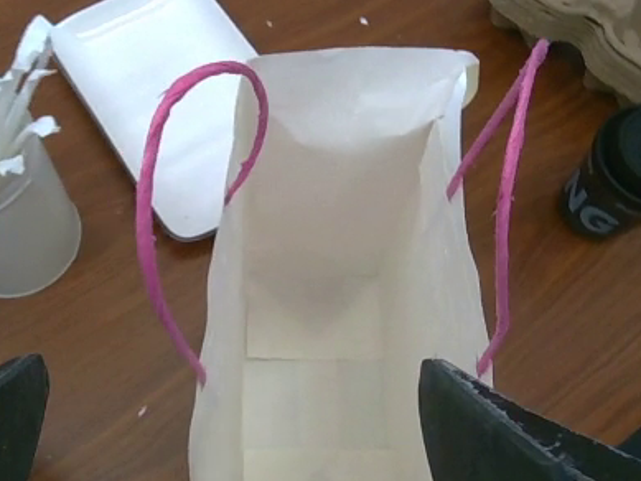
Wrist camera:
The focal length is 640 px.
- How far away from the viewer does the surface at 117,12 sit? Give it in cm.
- 57.7 cm.
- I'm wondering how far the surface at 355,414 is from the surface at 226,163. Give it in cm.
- 22.6 cm.
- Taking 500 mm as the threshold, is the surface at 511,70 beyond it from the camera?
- Yes.
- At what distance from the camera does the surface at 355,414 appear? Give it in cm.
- 48.8 cm.
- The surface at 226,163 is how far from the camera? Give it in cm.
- 53.1 cm.
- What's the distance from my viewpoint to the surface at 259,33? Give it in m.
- 0.623 m.
